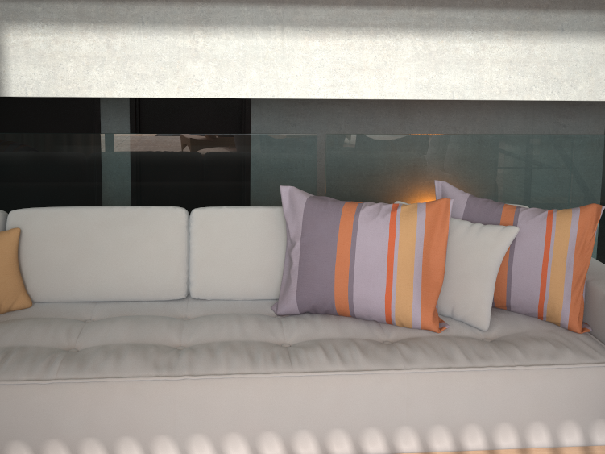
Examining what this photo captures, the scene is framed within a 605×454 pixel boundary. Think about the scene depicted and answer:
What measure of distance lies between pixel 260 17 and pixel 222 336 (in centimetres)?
149

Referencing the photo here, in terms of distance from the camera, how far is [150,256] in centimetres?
293

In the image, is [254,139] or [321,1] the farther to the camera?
[254,139]

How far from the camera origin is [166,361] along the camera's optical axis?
94.0 inches

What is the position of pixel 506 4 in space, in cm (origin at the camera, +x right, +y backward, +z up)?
(97, -332, 106)

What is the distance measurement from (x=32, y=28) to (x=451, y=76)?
1959 millimetres

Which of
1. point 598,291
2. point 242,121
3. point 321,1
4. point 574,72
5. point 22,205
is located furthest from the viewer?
point 242,121

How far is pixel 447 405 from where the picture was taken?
94.8 inches

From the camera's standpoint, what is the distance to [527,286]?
276 cm

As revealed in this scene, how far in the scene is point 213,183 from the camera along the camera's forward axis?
389 centimetres

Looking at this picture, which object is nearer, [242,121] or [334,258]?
[334,258]

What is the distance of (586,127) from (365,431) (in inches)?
146

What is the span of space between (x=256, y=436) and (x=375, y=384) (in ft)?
1.37

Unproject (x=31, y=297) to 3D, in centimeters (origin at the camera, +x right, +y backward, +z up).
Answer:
(-109, -291, -28)

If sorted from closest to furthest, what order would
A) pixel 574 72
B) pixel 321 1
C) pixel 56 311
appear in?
pixel 56 311 → pixel 321 1 → pixel 574 72

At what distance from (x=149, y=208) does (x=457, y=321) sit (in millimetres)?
1326

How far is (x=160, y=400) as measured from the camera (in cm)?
230

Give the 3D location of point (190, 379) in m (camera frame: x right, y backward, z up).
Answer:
(-0.35, -2.31, -0.48)

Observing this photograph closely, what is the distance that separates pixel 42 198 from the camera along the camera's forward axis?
381 cm

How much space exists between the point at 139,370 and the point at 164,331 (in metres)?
0.32

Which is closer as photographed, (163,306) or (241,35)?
(163,306)

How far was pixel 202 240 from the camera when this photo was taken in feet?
9.75

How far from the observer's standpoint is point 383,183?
13.1ft
